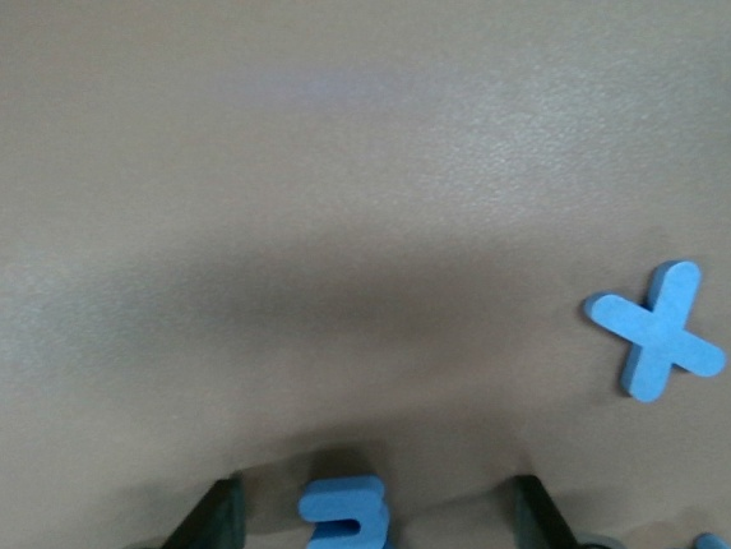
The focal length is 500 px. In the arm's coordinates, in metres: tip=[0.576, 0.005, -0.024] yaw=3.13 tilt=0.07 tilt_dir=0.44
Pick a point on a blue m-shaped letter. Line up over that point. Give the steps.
Blue m-shaped letter: pixel (347, 539)
Spot straight below the gripper: (378, 488)
Gap right in the picture ≈ -0.006 m
Gap up in the picture ≈ -0.002 m
Picture right, in the arm's axes = (cos(yaw), sin(yaw)) = (cos(3.13), sin(3.13)) = (-1.000, 0.012)
Picture up, in the arm's axes = (-sin(yaw), cos(yaw)) = (-0.012, -1.000)
Move = gap right * picture right + gap up * picture up = -0.006 * (-1.000, 0.012) + (-0.002) * (-0.012, -1.000) = (0.006, 0.002) m
New position = tip + move = (0.576, 0.005) + (0.006, 0.002) = (0.582, 0.007) m
Distance to move = sqrt(0.006^2 + 0.002^2) = 0.006 m
Lined up already (within 0.02 m)? 0.006 < 0.02, so yes
